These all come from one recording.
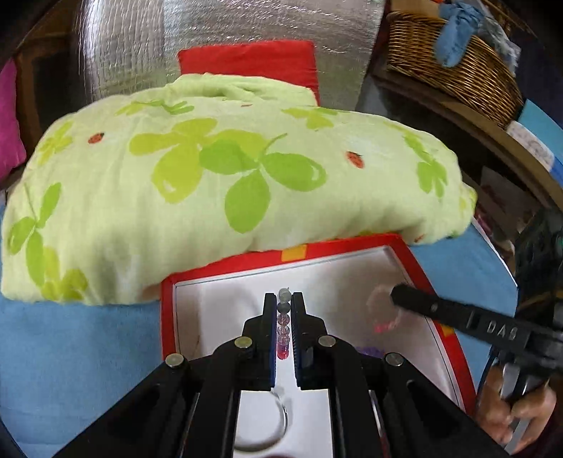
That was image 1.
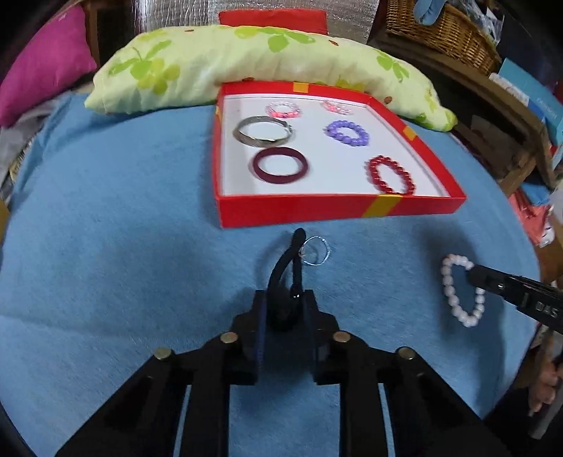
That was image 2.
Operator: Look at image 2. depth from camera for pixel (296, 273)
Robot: Somewhere near 0.132 meters.
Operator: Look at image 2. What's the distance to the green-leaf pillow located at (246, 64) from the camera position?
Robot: Depth: 0.225 meters.
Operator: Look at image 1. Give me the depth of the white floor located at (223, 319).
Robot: Its depth is about 0.177 meters.
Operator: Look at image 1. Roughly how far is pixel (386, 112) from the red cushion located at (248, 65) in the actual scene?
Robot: It comes to 0.620 meters.
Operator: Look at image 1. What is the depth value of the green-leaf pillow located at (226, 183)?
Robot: 0.135 meters or so.
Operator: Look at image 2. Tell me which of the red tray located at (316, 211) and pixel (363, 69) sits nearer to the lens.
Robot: Going with the red tray located at (316, 211).
